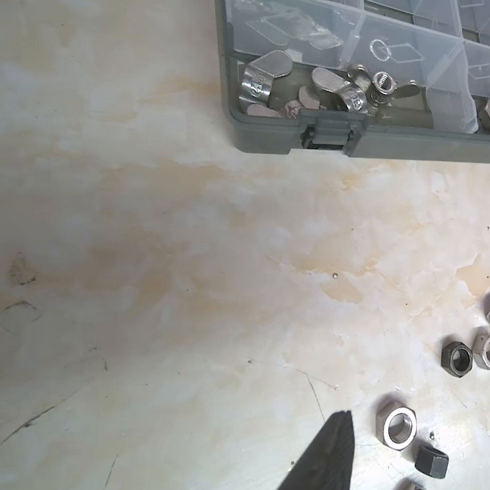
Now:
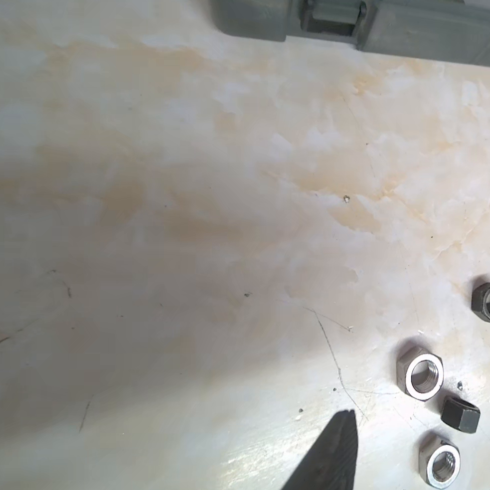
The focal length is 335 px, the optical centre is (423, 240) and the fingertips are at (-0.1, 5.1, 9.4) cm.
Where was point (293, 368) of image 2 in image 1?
[286, 424]
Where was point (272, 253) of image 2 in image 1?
[271, 325]
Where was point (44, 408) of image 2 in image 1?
[77, 467]
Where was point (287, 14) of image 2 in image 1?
[293, 140]
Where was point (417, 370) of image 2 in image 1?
[394, 423]
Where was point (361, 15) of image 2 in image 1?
[349, 139]
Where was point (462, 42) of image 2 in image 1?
[429, 149]
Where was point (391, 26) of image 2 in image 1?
[372, 144]
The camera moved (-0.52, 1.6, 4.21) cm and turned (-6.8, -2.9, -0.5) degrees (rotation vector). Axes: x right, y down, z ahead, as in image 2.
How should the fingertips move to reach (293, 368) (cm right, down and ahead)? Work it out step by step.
Match in image 1: (286, 424)
Lens distortion: small
Corrected for the turn = (286, 424) rotated by (6.8, 2.9, 0.5) degrees = (311, 371)
Disparity in x = 311 - 293 = 18 px
Pixels from centre = 311 - 423 = -112 px
Depth = (focal length * move right - pixels from centre * move ahead) / disparity = (335 * (-0.52) - (-112) * 4.21) / 18 = (-174.2 - (-471.52)) / 18 = 297.32 / 18 = 16.5 cm
Right of the camera ≈ -6.5 cm
Down from the camera ≈ 6.0 cm
Offset = (right, down, depth) - fingertips = (-6.5, 6.0, 16.5) - (-0.1, 5.1, 9.4) = (-6.4, 0.9, 7.1) cm
Would closing now pinch that exact spot? no
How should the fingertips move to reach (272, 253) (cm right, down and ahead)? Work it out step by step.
Match in image 1: (271, 325)
Lens distortion: small, but non-square pixels can throw off triangulation
Estimated depth ≈ 16.5 cm
Right of the camera = (x - centre x) * depth / focal length = (272 - 423) * 16.5 / 335 = -7.4 cm
Down from the camera = (y - centre y) * depth / focal length = (253 - 240) * 16.5 / 335 = 0.6 cm
Offset = (right, down, depth) - fingertips = (-7.4, 0.6, 16.5) - (-0.1, 5.1, 9.4) = (-7.3, -4.5, 7.1) cm
Would closing now pinch that exact spot? no
